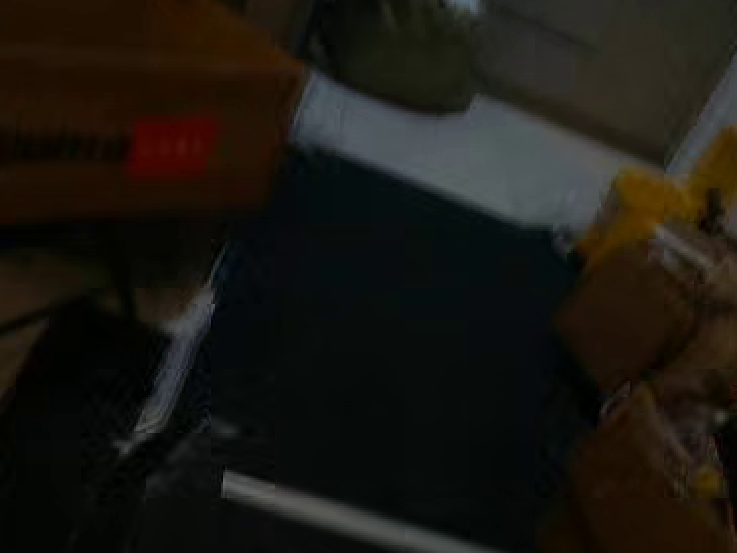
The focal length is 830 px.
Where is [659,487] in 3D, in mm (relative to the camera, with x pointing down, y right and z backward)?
(252, 349, -956)

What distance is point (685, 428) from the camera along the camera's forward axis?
3.181 ft

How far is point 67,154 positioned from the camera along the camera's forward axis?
2.494 feet

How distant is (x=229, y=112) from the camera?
855mm

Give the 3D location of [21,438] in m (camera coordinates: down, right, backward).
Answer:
(0.204, -0.434, -1.046)

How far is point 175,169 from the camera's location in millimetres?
856

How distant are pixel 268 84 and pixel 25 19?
30.8 centimetres

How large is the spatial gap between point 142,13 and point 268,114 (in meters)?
0.272

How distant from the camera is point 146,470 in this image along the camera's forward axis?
9.0 centimetres

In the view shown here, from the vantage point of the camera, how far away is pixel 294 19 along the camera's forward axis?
1.235 metres

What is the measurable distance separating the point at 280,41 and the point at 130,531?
1.155 m

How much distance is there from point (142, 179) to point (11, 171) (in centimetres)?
13.2

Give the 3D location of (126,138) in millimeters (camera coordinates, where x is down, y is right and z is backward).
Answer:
(-127, -224, -791)

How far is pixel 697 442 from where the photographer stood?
3.120ft

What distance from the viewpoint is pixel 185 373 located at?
1.247 m

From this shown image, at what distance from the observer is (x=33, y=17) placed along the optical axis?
964 millimetres
